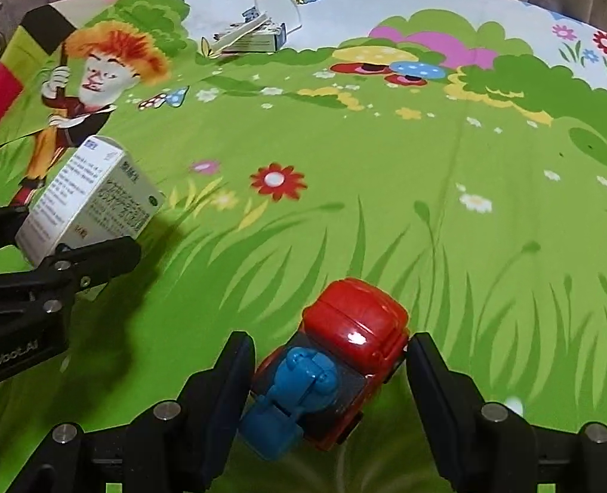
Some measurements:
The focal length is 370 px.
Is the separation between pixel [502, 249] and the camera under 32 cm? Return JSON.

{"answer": true}

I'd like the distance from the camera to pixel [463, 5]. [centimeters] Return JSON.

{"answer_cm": 34}

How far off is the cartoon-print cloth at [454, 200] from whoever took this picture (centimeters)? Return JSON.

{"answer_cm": 21}

